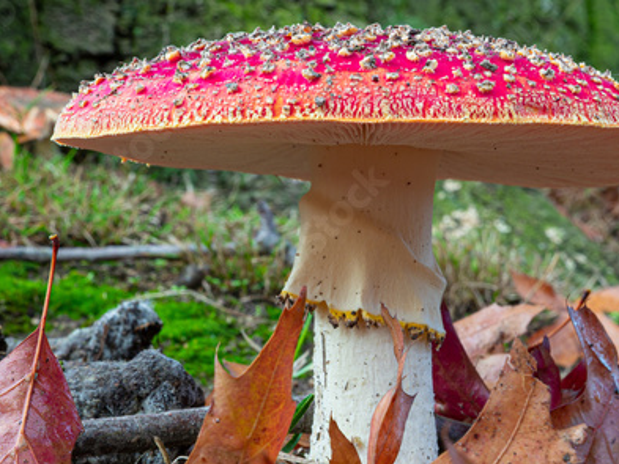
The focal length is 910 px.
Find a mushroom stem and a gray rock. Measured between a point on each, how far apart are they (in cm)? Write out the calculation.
Mushroom stem: at (370, 276), depth ≈ 23.1 cm
Gray rock: at (128, 400), depth ≈ 23.6 cm
Gap in the image plane ≈ 7.1 cm
Depth gap = 23.6 - 23.1 = 0.5 cm
Straight-line distance = sqrt(gap in the image plane^2 + depth gap^2) = sqrt(7.1^2 + 0.5^2) = 7.1 cm
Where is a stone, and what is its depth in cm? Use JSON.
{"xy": [112, 335], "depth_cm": 27.1}
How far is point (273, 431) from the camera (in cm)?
18.2
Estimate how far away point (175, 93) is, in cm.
19.0
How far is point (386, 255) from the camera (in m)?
0.233
